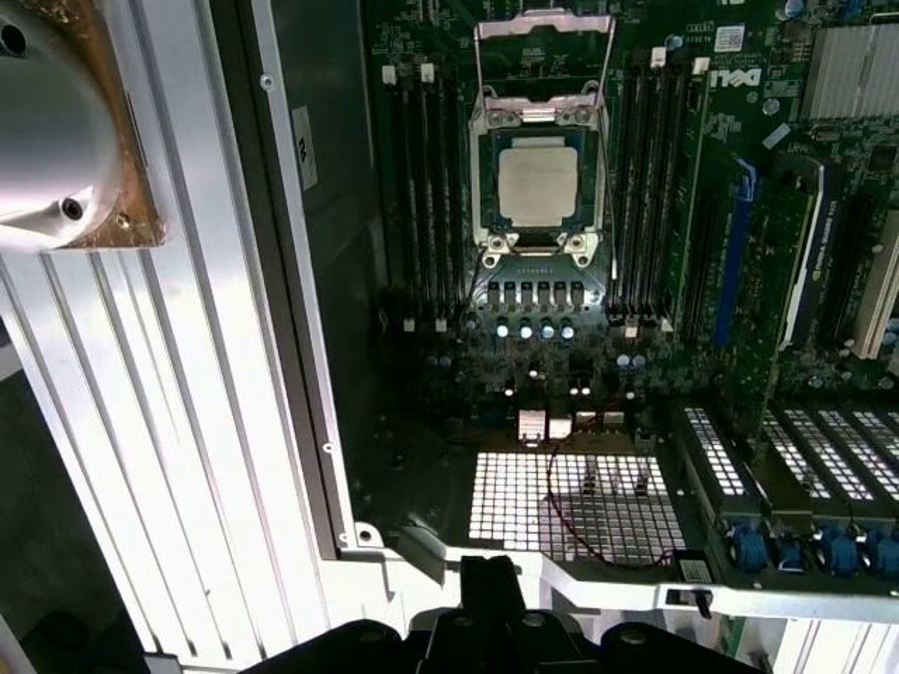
Prompt: gripper aperture needed for the cpu in centimetres?
Response: 4.4

Prompt: Looking at this photo, what's the depth of the cpu in centimetres?
Response: 31.1

Prompt: Determine the distance from the cpu seen at column 537, row 186 to the green motherboard seen at column 701, row 364. Report lengths in centimetres.
Response: 15.9

